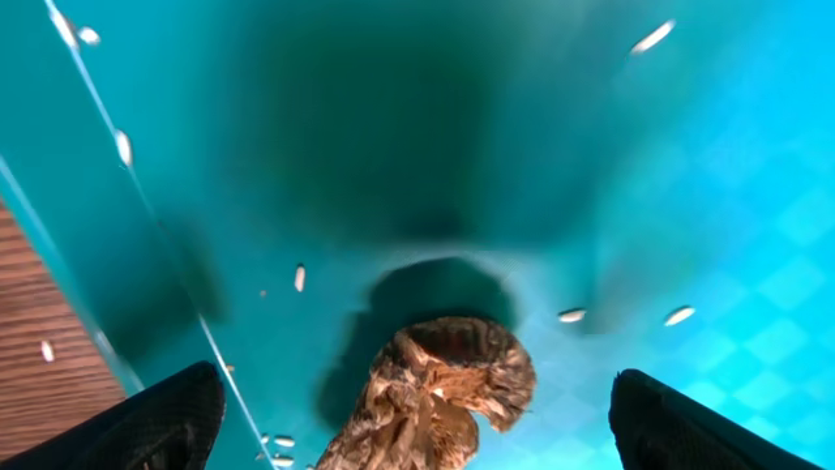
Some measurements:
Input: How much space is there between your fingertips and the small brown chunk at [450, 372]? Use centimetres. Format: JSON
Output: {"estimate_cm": 0.9}
